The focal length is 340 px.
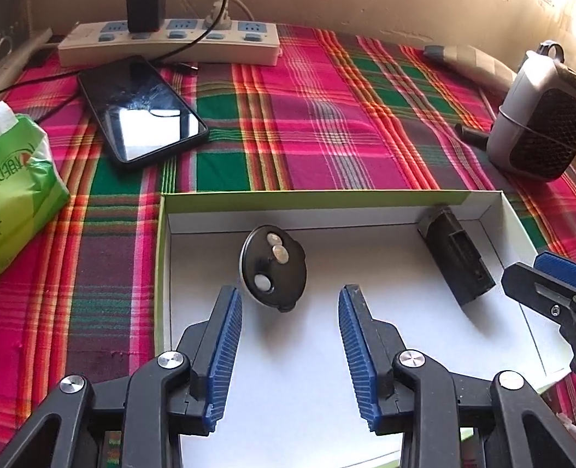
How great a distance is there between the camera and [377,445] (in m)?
0.142

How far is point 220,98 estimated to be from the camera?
0.916ft

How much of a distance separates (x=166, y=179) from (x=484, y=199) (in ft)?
0.764

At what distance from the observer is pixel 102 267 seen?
173mm

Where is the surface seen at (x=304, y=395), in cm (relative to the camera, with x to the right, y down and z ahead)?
(0.8, 8.0, 15.4)

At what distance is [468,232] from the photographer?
0.238m

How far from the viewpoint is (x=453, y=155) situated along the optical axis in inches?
11.83

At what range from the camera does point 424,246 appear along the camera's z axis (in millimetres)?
221

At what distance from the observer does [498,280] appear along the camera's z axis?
21.5 centimetres

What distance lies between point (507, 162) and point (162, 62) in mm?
376

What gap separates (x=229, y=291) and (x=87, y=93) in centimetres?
24.9

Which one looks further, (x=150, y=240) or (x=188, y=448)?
(x=150, y=240)

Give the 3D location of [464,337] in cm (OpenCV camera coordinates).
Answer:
(11.1, 6.7, 18.5)

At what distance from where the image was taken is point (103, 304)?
0.528ft

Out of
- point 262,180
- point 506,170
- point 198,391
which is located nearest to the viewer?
point 198,391

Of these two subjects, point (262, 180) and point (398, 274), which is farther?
point (262, 180)

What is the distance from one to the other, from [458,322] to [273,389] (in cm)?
12.3
